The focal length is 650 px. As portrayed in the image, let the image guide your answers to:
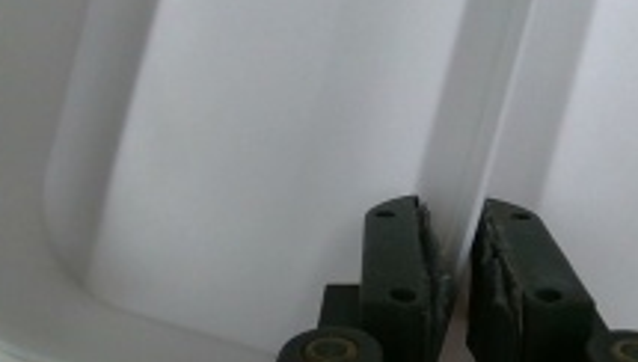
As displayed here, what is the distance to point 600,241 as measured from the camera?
0.531ft

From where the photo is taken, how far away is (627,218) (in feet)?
0.529

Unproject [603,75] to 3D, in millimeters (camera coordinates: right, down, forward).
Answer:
(75, -28, 163)

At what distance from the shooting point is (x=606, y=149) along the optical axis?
162 millimetres

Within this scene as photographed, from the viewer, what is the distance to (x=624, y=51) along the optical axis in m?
0.162

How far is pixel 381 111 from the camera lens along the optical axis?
0.551ft

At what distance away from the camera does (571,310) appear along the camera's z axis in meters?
0.074

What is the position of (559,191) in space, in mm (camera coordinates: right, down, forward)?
(63, 3, 163)

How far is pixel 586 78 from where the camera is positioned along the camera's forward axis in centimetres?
16.3

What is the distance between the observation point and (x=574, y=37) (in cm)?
16.4

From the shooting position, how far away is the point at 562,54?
0.165 meters
